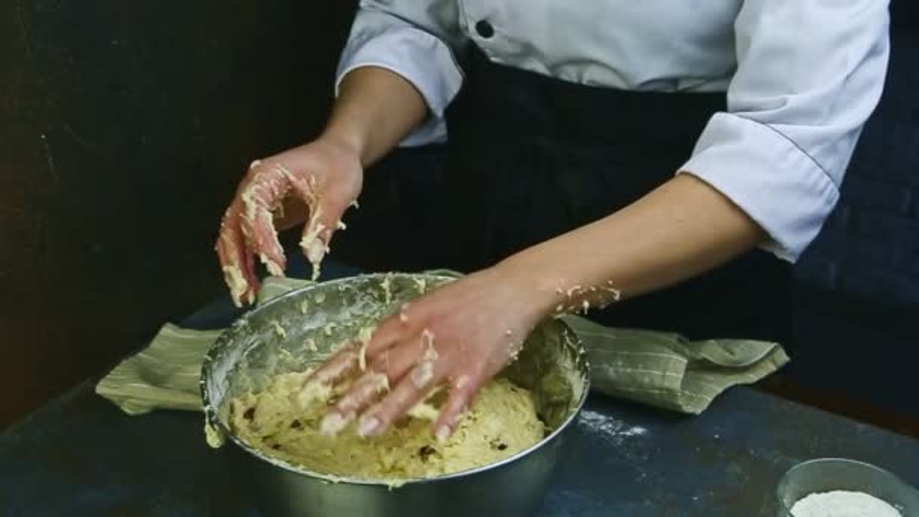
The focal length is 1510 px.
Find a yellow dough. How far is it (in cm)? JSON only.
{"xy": [390, 449], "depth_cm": 107.2}
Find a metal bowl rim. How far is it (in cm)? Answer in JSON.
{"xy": [360, 481], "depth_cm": 95.1}
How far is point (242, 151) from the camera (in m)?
1.600
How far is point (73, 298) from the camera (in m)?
1.417
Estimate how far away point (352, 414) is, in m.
0.977
